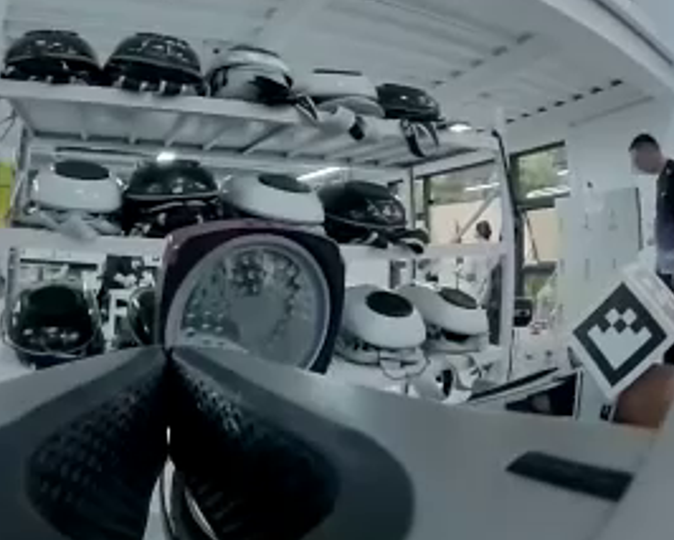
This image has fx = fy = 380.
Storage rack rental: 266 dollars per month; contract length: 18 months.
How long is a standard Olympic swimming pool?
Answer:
A standard Olympic swimming pool is 50 metres long.
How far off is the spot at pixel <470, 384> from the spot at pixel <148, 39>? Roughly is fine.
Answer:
Approximately 163 cm.
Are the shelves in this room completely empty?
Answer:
No, the shelves hold many rounded black and white objects.
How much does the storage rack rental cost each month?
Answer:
The storage rack rental costs 266 dollars per month.
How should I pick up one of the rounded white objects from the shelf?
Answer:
Support it from underneath with both hands and keep any dangling parts from snagging on the shelf.
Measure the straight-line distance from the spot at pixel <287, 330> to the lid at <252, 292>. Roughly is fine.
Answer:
The distance is about 8 cm.
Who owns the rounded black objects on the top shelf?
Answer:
I can't tell from the photo.
